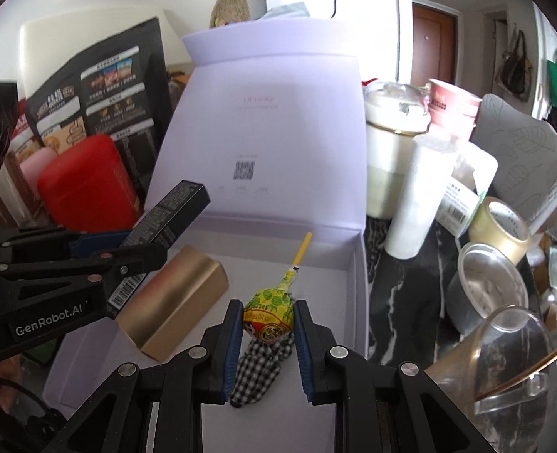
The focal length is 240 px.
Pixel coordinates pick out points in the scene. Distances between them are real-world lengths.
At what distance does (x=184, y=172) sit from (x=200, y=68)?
173 mm

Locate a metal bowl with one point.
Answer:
(489,285)

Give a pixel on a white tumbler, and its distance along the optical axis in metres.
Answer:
(420,197), 0.189 metres

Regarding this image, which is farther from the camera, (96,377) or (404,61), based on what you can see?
(404,61)

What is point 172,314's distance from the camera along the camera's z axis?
160mm

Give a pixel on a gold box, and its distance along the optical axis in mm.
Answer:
[173, 301], 167 mm

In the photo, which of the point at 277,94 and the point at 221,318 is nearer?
the point at 221,318

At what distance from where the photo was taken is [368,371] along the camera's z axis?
62 mm

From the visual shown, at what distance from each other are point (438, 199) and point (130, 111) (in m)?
0.35

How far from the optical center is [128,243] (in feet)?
0.46

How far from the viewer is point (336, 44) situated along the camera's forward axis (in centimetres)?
22.3

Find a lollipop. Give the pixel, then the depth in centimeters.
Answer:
(269,314), 10.3 centimeters

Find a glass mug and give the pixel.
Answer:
[504, 370]

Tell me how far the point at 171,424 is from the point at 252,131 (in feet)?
0.77

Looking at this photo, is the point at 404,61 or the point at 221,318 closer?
the point at 221,318

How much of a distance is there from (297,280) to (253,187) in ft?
0.32

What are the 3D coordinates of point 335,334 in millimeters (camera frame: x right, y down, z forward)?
(49, 89, 179)

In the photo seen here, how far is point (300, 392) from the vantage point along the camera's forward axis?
0.15 meters

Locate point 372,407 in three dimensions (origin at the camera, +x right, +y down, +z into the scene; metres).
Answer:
(0.026, 0.048, 0.046)

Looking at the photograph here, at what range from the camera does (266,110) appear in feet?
0.75

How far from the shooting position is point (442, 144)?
0.17m

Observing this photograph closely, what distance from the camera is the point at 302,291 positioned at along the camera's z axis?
213 millimetres

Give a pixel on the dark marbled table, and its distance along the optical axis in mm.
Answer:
(396, 301), 202 mm
